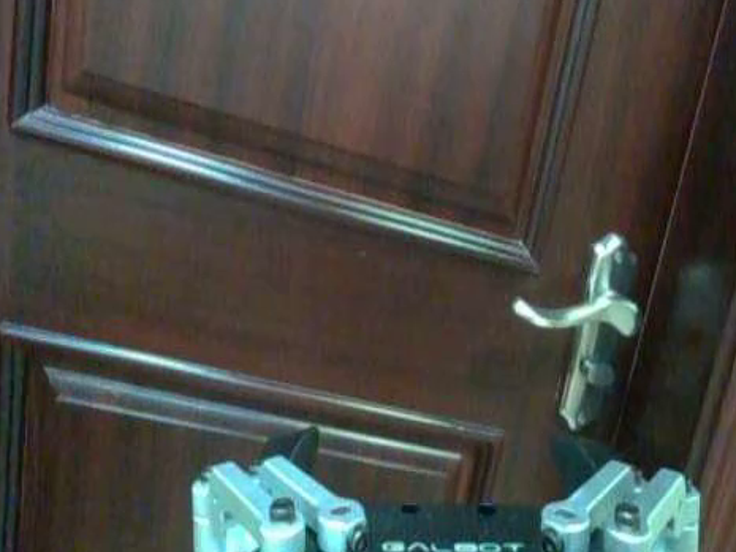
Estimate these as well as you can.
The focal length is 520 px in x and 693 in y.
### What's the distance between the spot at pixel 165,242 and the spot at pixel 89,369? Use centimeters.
11.3 cm

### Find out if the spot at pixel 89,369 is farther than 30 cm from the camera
yep

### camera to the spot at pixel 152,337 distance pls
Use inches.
18.8 in

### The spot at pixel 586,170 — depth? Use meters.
0.464 m

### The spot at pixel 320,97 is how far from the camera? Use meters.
0.445 m

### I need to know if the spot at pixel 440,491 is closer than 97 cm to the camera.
yep

